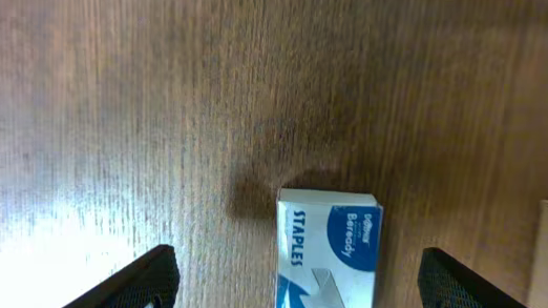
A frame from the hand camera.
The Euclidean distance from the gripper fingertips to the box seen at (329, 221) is 1.4 cm.
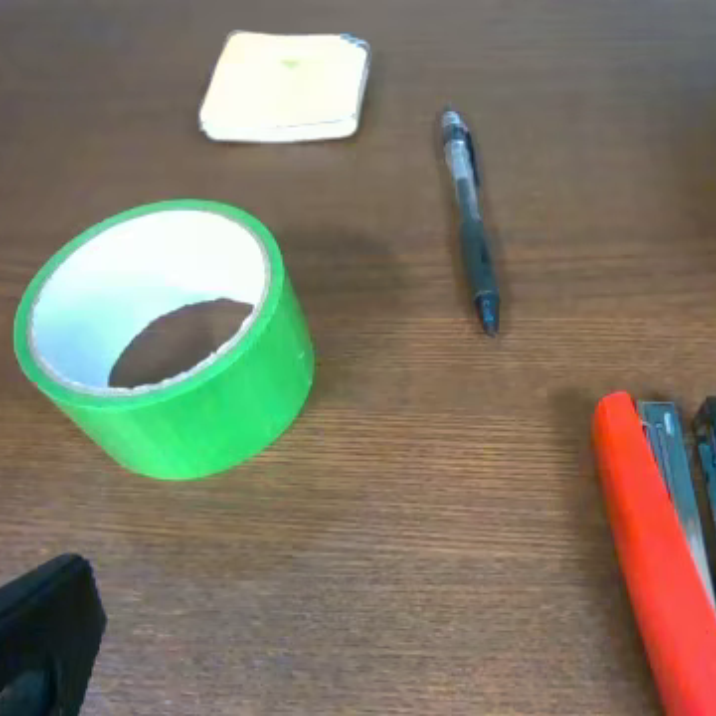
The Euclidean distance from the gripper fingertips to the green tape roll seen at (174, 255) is 19.2 cm.
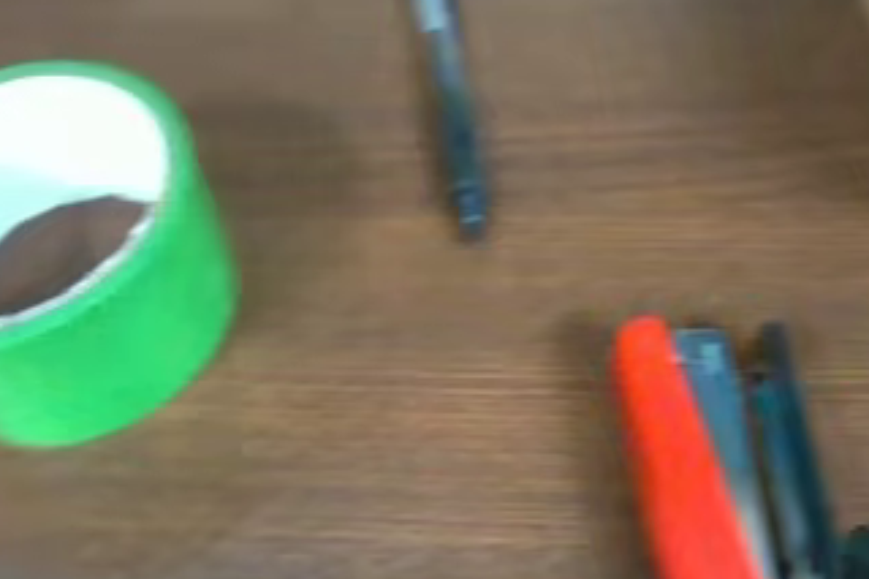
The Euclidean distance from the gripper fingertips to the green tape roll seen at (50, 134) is 19.3 cm.
